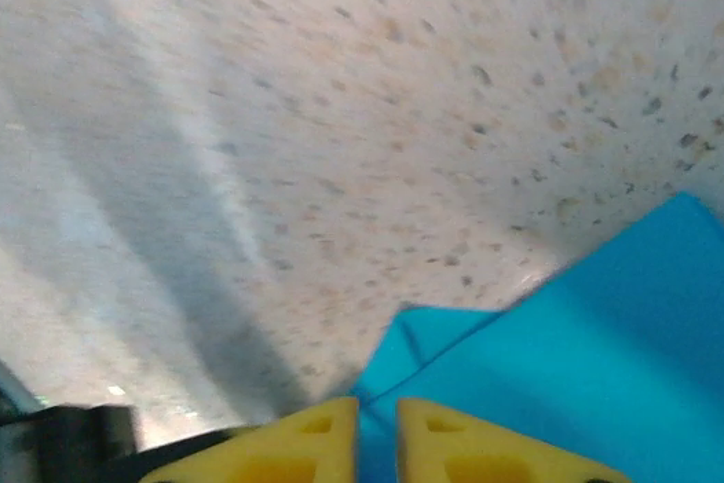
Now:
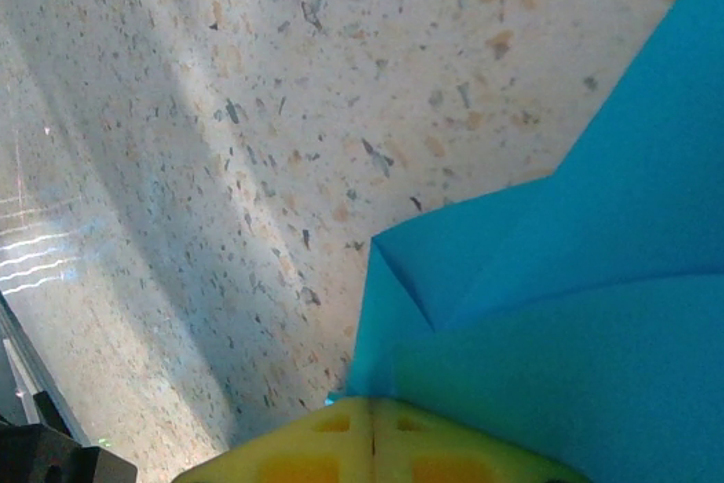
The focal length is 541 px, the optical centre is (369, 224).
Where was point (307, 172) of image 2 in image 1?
[285, 191]
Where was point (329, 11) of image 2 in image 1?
[304, 107]
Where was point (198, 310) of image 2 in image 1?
[185, 275]
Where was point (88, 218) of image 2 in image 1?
[64, 203]
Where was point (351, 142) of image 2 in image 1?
[315, 178]
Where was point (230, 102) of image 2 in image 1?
[226, 141]
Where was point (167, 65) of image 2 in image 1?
[170, 107]
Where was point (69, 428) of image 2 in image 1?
[4, 390]
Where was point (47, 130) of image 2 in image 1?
[16, 126]
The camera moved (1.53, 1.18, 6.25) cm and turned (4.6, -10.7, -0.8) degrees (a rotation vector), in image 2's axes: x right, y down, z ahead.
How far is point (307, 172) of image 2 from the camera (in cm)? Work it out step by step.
In image 1: (285, 191)
Lens distortion: small
Without the rotation = (285, 191) rotated by (-4.6, 10.7, 0.8) degrees = (387, 234)
Disparity in x = 387 - 307 = 80 px
Pixels from centre = 387 - 369 = 18 px
Depth = (focal length · move right - pixels from centre · move ahead) / disparity = (541 · 1.53 - 18 · 6.25) / 80 = (827.73 - 112.5) / 80 = 715.23 / 80 = 8.9 cm
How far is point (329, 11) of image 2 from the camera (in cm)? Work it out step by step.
In image 1: (304, 107)
Lens distortion: small
Without the rotation = (304, 107) rotated by (-4.6, 10.7, 0.8) degrees = (407, 152)
Disparity in y = 152 - 11 = 141 px
Pixels from centre = 152 - 224 = -72 px
Depth = (focal length · move down - pixels from centre · move ahead) / disparity = (541 · 1.18 - (-72) · 6.25) / 141 = (638.38 - (-450)) / 141 = 1088.38 / 141 = 7.7 cm
